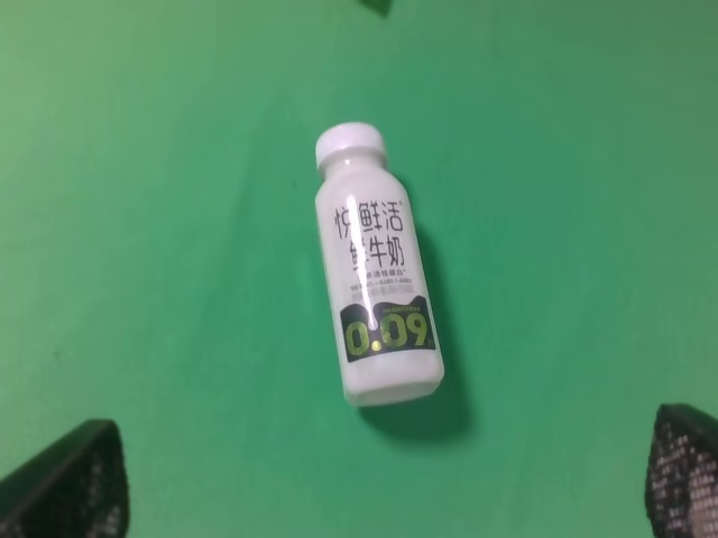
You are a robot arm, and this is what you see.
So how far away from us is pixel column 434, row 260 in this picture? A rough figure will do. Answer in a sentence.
The camera is 399 millimetres from pixel column 434, row 260.
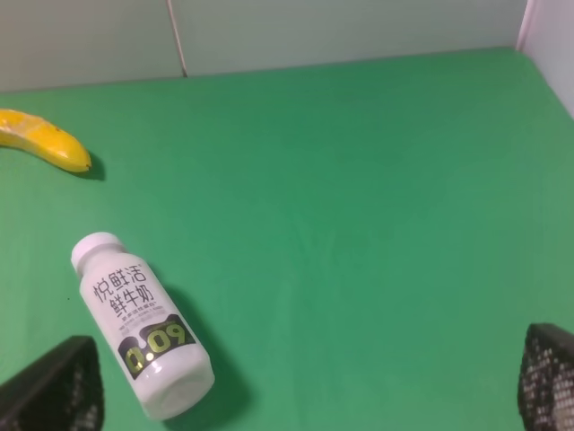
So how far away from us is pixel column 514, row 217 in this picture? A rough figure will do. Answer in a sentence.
The camera is 474 millimetres from pixel column 514, row 217.
